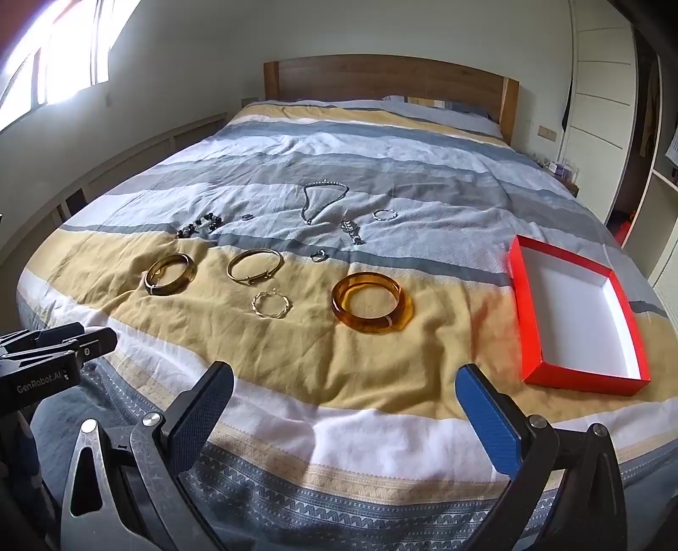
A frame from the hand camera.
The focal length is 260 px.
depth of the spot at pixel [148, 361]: 18 cm
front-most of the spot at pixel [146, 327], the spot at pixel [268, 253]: The spot at pixel [146, 327]
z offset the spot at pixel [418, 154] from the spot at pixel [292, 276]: 40 cm
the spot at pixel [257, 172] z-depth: 55 cm
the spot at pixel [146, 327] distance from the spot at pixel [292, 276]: 18 cm
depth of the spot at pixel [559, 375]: 17 cm
